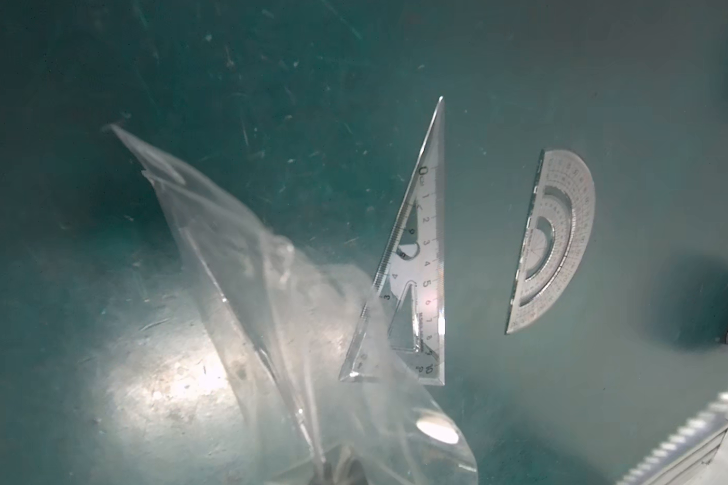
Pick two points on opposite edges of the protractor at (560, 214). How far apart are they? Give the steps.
Actual size ≈ 8.7 cm
Opposite edges: (540, 316), (573, 153)
Size in the image = sqrt((573 - 540)^2 + (316 - 153)^2) = 166 px
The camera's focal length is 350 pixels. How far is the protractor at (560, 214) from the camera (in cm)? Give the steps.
Distance = focal length * actual size / size in the image = 350 * 8.7 / 166 = 18.3 cm
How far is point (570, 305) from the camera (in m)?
0.223
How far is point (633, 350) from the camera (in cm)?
28.8
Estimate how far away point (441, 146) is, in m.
0.142
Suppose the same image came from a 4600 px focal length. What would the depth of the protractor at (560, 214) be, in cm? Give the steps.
Distance = focal length * actual size / size in the image = 4600 * 8.7 / 166 = 241.1 cm
